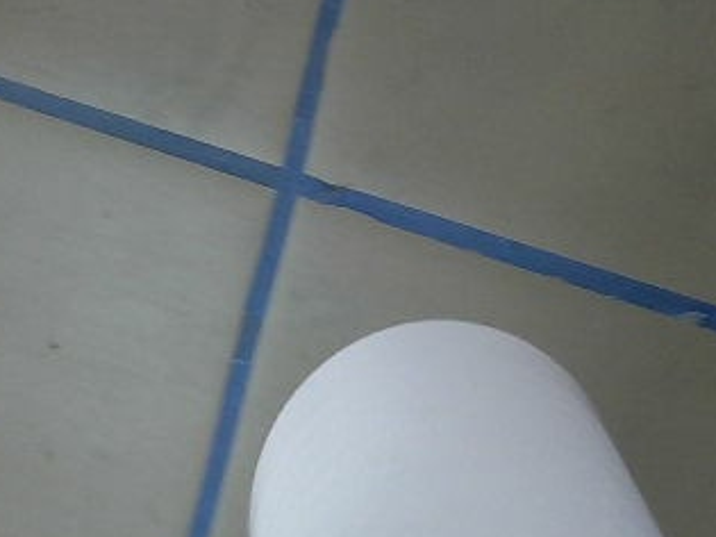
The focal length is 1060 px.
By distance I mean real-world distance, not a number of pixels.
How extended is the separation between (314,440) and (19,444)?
0.391 m

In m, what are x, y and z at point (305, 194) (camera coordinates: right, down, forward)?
(-0.023, -0.032, 0.464)

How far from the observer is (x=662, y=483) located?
1.403 ft

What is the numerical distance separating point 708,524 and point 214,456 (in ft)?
0.721

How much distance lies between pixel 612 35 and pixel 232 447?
246mm

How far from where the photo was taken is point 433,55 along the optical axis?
440 millimetres

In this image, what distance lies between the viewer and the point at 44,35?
0.496 meters

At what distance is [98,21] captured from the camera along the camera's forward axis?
1.596ft

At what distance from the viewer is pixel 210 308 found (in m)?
0.484

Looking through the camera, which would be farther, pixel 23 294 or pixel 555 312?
pixel 23 294

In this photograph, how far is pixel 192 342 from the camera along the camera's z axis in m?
0.489

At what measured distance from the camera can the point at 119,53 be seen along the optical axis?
1.591 feet

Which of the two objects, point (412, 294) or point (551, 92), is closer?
point (551, 92)

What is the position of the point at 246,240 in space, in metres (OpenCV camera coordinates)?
(-0.050, -0.013, 0.475)

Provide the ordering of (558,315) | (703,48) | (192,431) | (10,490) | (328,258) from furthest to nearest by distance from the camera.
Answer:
(10,490) → (192,431) → (328,258) → (558,315) → (703,48)

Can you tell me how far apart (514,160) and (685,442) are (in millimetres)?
134

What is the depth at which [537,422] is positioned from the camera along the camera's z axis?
0.513 feet

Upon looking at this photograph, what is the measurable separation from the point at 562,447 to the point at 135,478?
0.387 m

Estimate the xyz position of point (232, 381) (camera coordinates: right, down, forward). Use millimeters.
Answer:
(-57, 51, 485)

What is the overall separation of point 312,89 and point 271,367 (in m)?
0.125

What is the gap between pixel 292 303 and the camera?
47.1cm

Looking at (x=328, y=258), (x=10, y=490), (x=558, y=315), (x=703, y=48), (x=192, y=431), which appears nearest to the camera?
(x=703, y=48)

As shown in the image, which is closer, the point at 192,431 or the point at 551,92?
the point at 551,92
